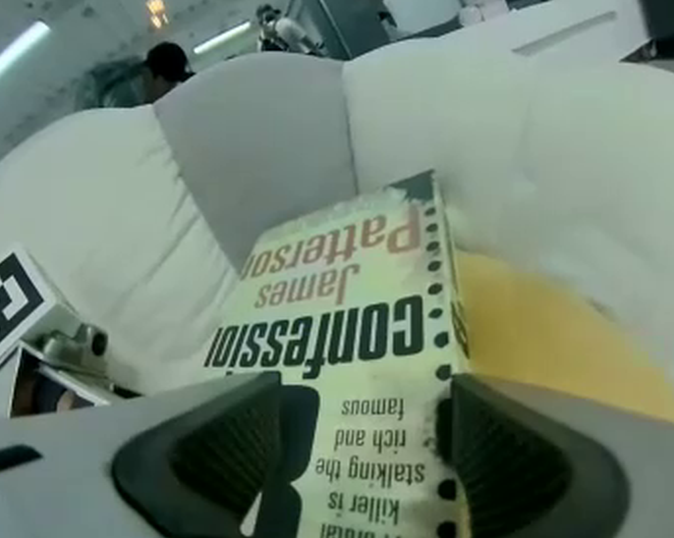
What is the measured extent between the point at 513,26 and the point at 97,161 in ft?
3.113

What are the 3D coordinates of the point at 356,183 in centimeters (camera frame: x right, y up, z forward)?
(1.9, 8.6, 28.8)

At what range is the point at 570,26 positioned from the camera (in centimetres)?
53.8

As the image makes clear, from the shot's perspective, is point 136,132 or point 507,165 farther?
point 136,132

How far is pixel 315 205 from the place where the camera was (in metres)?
0.286

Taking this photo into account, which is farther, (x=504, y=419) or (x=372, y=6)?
(x=372, y=6)

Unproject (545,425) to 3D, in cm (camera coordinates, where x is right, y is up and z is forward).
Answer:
(4.5, -3.6, 5.3)

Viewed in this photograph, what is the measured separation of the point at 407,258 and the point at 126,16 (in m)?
4.568

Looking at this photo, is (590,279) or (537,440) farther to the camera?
(590,279)

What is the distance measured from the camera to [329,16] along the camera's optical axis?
0.678 metres

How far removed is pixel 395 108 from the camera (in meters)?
0.248

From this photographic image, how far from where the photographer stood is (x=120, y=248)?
25.7 centimetres

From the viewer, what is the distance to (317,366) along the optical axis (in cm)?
13.2

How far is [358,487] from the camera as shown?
0.339ft

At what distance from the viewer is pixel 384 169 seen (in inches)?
10.21

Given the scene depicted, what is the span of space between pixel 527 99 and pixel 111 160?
1.339 feet

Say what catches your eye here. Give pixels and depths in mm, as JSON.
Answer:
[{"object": "cover", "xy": [338, 326], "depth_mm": 137}]

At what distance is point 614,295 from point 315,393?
16.1cm
